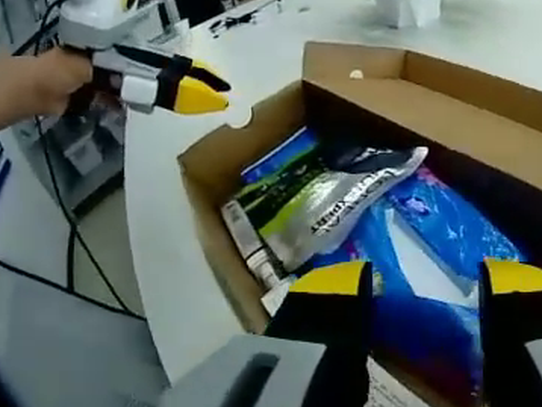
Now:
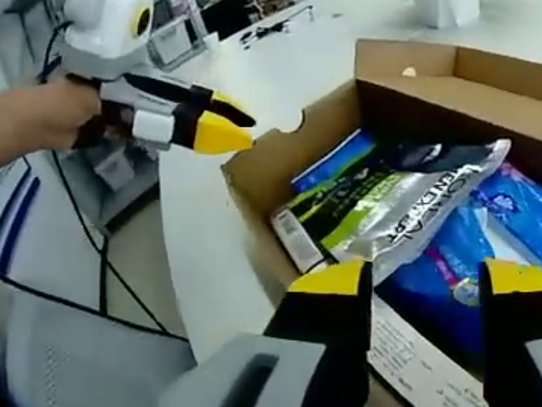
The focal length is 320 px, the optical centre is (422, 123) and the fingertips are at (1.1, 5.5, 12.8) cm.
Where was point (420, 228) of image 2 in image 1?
[337, 223]
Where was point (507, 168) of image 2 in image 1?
[424, 173]
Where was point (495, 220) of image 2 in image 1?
[403, 220]
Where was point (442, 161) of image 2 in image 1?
[368, 163]
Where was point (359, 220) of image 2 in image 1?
[292, 212]
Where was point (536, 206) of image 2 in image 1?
[446, 210]
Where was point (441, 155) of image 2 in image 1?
[368, 157]
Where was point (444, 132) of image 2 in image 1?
[375, 135]
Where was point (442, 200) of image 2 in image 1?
[360, 199]
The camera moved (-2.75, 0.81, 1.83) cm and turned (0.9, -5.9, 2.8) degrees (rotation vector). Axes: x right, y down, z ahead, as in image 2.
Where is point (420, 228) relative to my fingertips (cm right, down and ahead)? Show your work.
In image 1: (337, 223)
Lens distortion: too large to triangulate
Depth: about 16.2 cm
Right of the camera: about -0.1 cm
Down from the camera: about 5.5 cm
From the fingertips = (right, down, depth) - fingertips = (-0.1, 5.5, 16.2) - (1.1, 5.5, 12.8) = (-1.2, 0.0, 3.4) cm
Between the fingers? no
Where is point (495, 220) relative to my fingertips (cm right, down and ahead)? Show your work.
In image 1: (403, 220)
Lens distortion: too large to triangulate
Depth: about 15.6 cm
Right of the camera: about 3.8 cm
Down from the camera: about 5.0 cm
From the fingertips = (right, down, depth) - fingertips = (3.8, 5.0, 15.6) - (1.1, 5.5, 12.8) = (2.7, -0.5, 2.8) cm
Between the fingers? no
